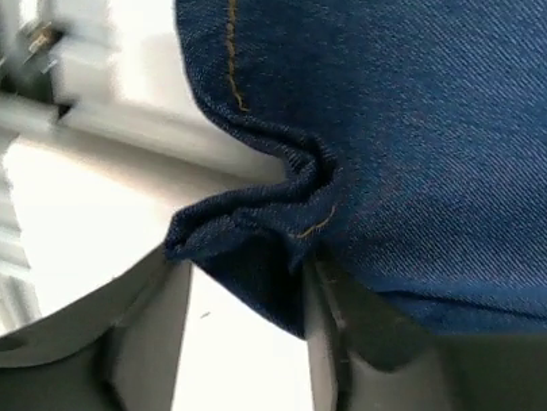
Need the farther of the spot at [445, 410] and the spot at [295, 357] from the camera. The spot at [295, 357].
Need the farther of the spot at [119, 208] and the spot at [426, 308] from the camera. The spot at [119, 208].
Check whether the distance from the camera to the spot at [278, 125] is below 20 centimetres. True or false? True.
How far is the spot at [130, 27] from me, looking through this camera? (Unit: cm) 13 centimetres.
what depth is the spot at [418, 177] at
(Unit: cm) 13 centimetres.
